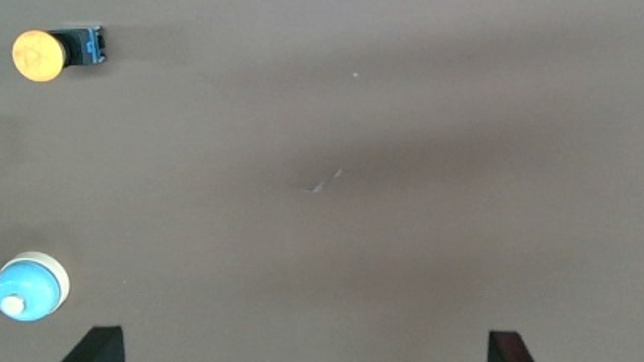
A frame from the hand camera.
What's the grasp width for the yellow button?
About 4.0 cm.

